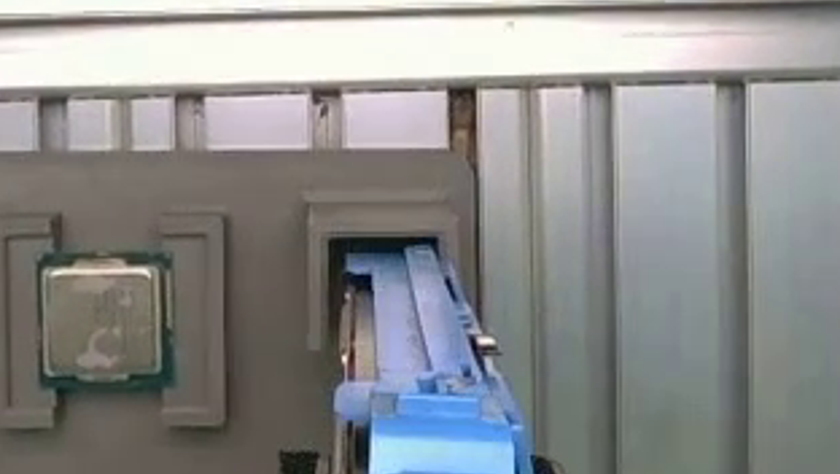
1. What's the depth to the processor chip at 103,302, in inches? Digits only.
11.5
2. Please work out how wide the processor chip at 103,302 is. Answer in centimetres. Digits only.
3.4
